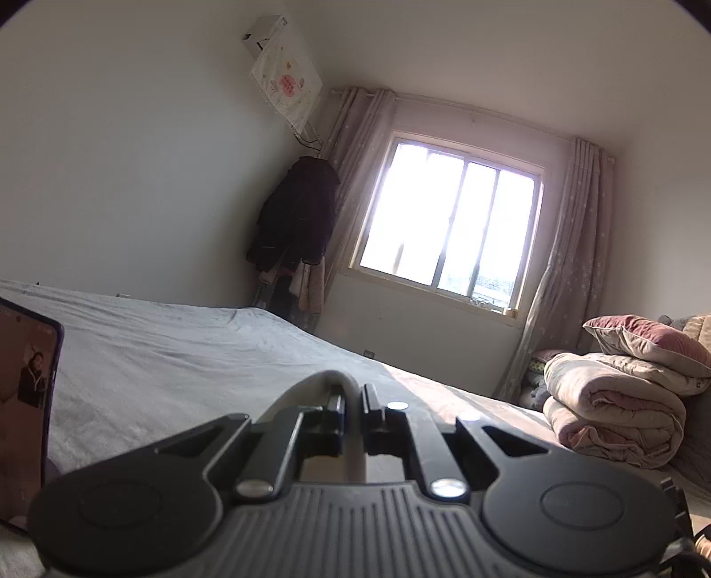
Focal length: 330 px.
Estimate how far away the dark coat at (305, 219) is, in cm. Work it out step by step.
Physical span ≈ 56.4 cm
Edges: (262, 205), (333, 228)
Apparent span = √((333 - 262)² + (228 - 205)²) = 75 px
Distance = focal length · physical span / apparent span = 330 · 56.4 / 75 = 248.2 cm
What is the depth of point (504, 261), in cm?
246.7
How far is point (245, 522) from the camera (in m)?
0.05
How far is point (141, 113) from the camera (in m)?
1.11
